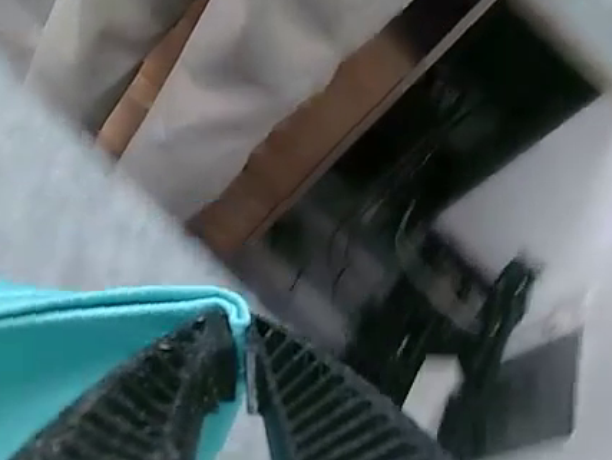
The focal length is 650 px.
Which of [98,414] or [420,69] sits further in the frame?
[420,69]

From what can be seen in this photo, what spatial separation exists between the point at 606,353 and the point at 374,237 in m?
0.524

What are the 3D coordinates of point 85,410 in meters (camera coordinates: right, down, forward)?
(-0.032, 0.026, 0.095)

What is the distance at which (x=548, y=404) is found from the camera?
3.407ft

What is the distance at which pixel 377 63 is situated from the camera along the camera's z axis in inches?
38.87

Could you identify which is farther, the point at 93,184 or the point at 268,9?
the point at 268,9

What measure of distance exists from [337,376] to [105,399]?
0.120 feet

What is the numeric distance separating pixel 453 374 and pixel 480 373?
0.157 feet

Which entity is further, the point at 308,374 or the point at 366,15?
the point at 366,15

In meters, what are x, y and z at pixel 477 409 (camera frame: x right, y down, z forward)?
(0.283, 0.295, 1.098)

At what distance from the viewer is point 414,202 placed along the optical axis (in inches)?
59.40

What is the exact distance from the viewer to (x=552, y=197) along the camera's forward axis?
1411 mm

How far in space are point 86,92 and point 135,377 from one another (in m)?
0.752

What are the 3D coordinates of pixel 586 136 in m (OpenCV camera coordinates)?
(0.584, -0.194, 1.381)

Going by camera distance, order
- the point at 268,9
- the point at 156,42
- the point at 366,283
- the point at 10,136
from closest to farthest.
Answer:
the point at 10,136 < the point at 268,9 < the point at 156,42 < the point at 366,283

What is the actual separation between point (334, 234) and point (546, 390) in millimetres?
504

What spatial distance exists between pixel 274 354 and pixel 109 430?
3.1 centimetres

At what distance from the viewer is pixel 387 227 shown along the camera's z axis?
1463mm

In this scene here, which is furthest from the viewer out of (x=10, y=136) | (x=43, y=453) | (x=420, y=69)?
(x=420, y=69)

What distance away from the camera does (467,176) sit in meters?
1.464

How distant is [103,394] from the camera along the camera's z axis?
99 millimetres

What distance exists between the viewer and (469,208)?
5.126 ft

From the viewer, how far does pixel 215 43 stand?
64.1 centimetres
